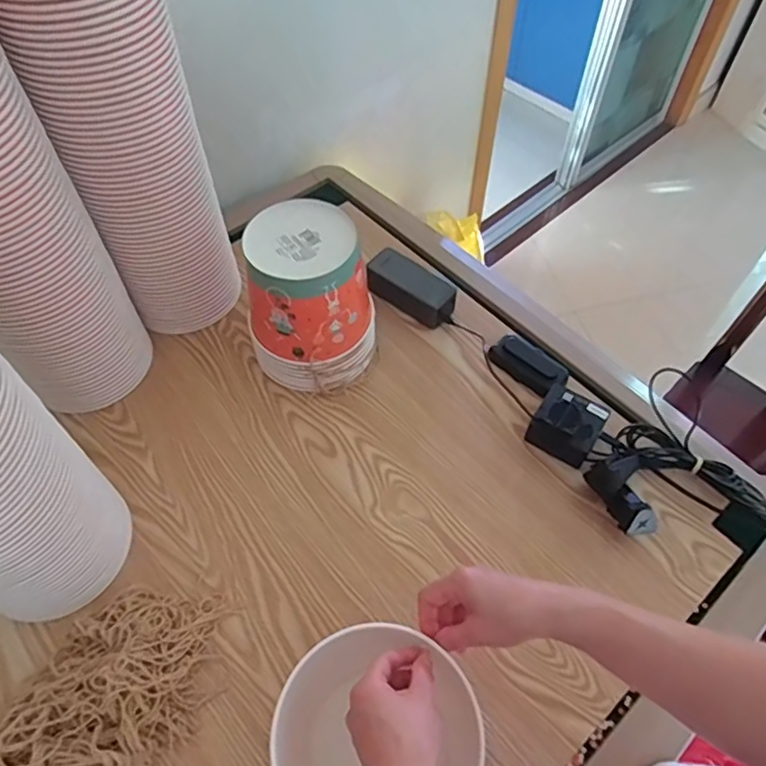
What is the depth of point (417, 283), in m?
0.844
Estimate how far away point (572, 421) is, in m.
0.719
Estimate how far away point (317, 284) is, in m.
0.689
